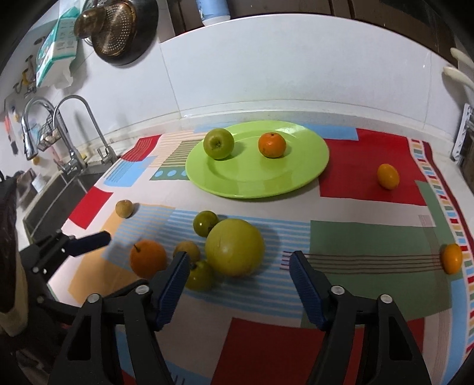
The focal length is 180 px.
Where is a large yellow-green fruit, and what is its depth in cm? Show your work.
Position in the image: (234, 249)
Endpoints: (206, 241), (264, 253)
Size in the image = sqrt((264 - 206)^2 + (253 - 241)^2) = 59 px
Actual size: about 4.6 cm
Distance from the camera = focal length * actual size / size in the image = 180 * 4.6 / 59 = 14.0 cm
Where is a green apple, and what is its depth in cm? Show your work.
Position in the image: (218, 143)
Endpoints: (203, 143), (234, 143)
Size in the image = 234 - 203 = 31 px
Actual size: about 4.7 cm
Distance from the camera = focal length * actual size / size in the image = 180 * 4.7 / 31 = 27.3 cm
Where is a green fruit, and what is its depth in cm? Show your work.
Position in the image: (204, 221)
Endpoints: (196, 233), (212, 212)
Size in the image = sqrt((212 - 196)^2 + (233 - 212)^2) = 26 px
Actual size: about 2.8 cm
Distance from the camera = focal length * actual size / size in the image = 180 * 2.8 / 26 = 19.4 cm
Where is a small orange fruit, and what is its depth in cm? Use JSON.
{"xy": [272, 144], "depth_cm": 24.8}
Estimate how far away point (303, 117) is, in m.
0.31
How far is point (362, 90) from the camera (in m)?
0.24
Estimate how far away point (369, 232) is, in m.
0.16
